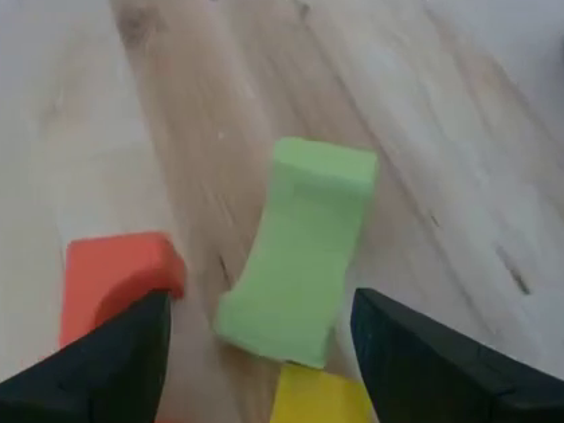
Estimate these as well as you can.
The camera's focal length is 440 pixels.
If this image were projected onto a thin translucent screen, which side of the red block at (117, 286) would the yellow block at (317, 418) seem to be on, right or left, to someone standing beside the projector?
right
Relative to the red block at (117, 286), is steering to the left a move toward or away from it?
toward
